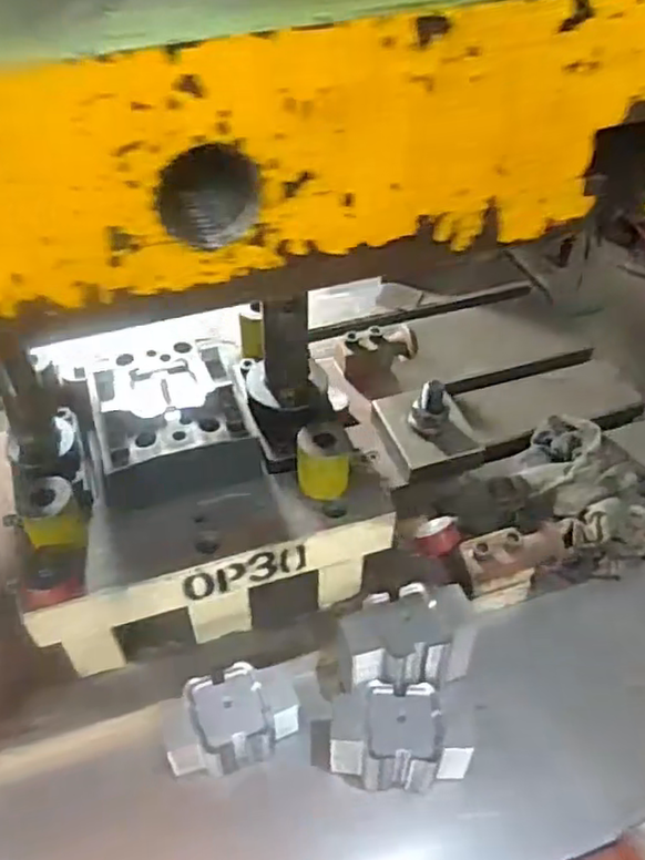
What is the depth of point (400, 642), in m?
0.55
